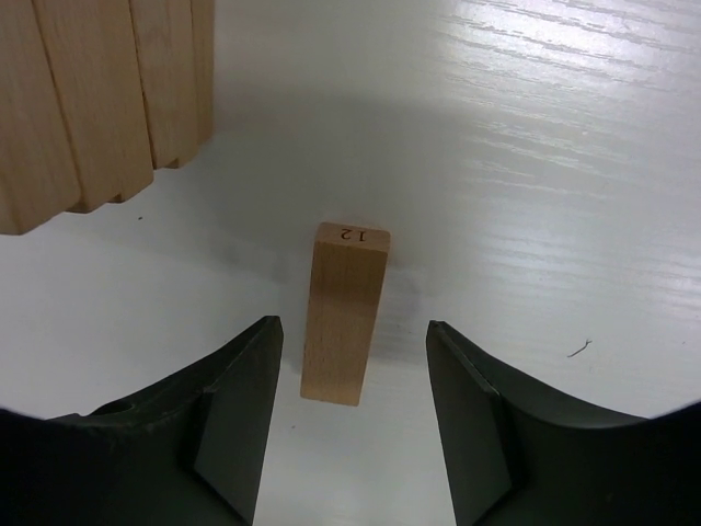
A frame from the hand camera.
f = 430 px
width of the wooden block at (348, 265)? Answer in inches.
Looks like 0.9 inches.
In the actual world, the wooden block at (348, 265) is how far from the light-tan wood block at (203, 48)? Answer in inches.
Roughly 2.9 inches in a straight line.
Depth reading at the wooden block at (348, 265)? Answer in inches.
5.5 inches.
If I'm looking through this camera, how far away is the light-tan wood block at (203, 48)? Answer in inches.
I'd say 4.6 inches.
